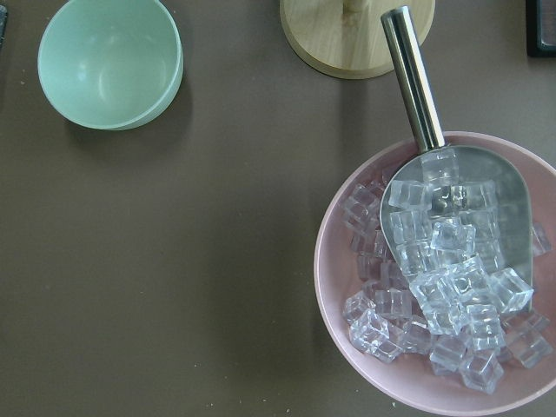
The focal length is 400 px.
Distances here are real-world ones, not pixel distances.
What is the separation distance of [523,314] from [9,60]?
55.0 cm

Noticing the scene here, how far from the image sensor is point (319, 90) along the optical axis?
0.401 meters

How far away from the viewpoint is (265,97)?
0.405 meters

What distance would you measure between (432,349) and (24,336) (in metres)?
0.390

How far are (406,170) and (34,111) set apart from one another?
0.385 meters

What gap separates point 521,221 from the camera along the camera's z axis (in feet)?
0.915

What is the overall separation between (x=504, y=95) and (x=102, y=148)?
0.403 meters

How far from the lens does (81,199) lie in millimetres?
414

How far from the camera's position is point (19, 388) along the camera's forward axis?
40.4 centimetres

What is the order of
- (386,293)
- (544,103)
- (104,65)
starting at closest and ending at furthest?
(386,293)
(544,103)
(104,65)

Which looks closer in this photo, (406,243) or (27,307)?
(406,243)

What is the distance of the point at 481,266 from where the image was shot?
28.9 centimetres

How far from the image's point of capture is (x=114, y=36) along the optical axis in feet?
1.326

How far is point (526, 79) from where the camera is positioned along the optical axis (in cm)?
38.4

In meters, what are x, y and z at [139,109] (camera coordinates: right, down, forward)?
(-0.140, -0.098, 0.403)

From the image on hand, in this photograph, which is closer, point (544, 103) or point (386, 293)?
point (386, 293)

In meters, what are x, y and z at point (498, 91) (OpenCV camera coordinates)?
(0.211, -0.111, 0.385)

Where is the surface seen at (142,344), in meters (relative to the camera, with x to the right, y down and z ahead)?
(-0.135, 0.136, 0.397)

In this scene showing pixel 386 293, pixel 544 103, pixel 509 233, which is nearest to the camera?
pixel 509 233

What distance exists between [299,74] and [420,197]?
18.6cm

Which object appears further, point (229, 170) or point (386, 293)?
point (229, 170)

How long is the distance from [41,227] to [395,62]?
14.73 inches

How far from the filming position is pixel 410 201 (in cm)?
29.7
